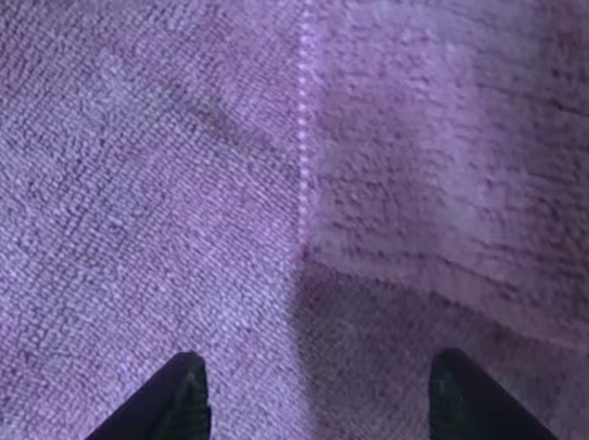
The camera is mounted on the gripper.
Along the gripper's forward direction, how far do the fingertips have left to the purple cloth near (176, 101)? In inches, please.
approx. 2.5in
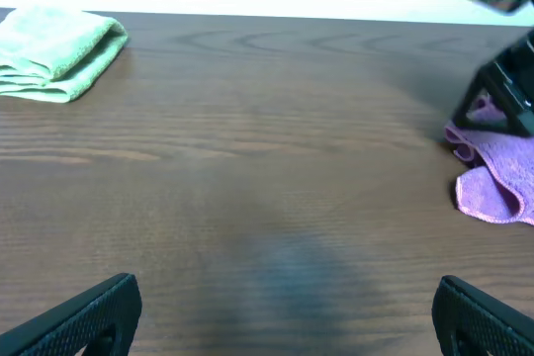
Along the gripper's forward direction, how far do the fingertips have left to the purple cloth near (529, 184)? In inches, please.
approx. 7.1in
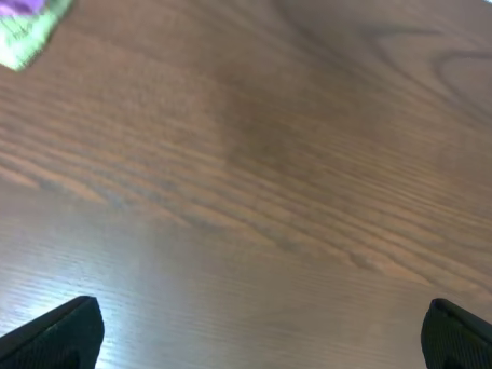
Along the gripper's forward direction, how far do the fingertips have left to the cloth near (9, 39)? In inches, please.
approx. 9.5in
